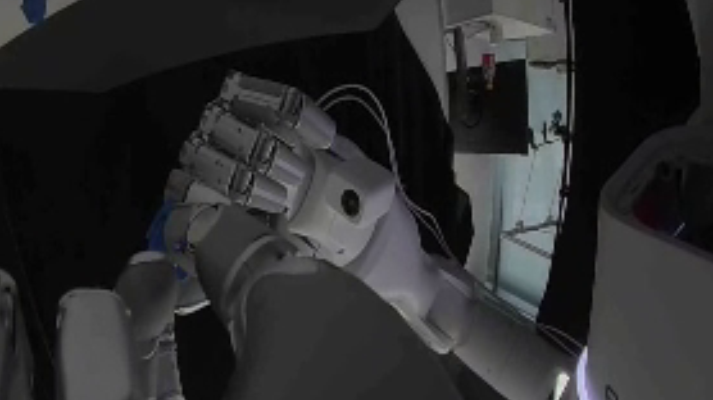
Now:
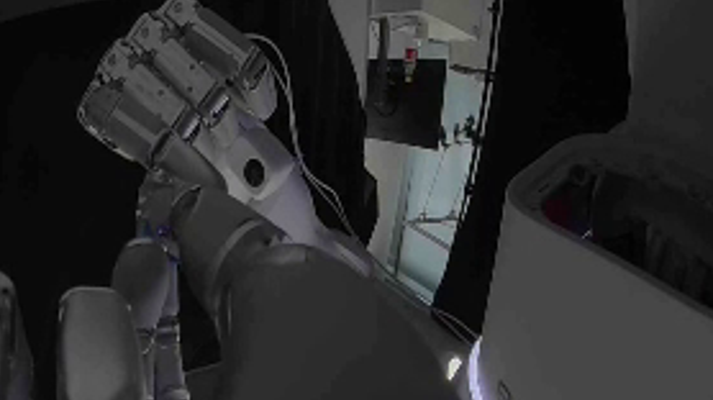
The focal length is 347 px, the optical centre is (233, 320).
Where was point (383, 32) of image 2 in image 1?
[458, 41]
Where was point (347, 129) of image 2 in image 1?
[434, 147]
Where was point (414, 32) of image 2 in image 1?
[488, 36]
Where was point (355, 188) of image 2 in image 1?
[447, 207]
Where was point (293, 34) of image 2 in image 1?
[373, 62]
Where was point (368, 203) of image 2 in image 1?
[462, 221]
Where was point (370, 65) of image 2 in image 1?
[450, 78]
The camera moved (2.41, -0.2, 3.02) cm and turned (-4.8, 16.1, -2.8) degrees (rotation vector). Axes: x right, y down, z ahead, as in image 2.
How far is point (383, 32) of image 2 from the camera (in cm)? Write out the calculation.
In image 1: (458, 41)
Lens distortion: too large to triangulate
Estimated depth ≈ 124.0 cm
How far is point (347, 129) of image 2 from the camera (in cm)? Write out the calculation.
In image 1: (434, 147)
Lens distortion: too large to triangulate
Estimated depth ≈ 140.6 cm
